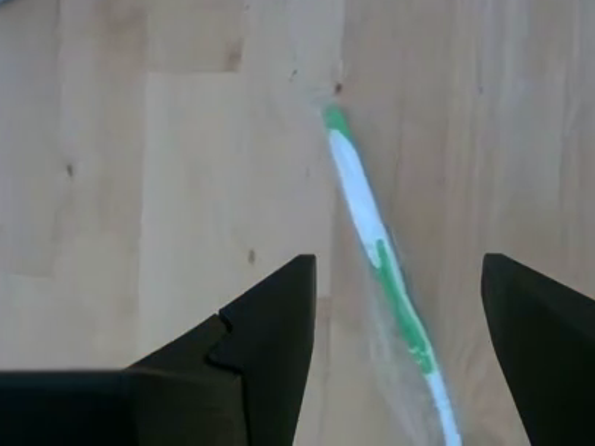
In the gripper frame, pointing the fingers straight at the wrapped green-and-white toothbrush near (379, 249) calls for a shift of 0.001 metres to the right and 0.037 metres down.
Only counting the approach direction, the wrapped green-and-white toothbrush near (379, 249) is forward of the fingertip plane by 0.081 metres.
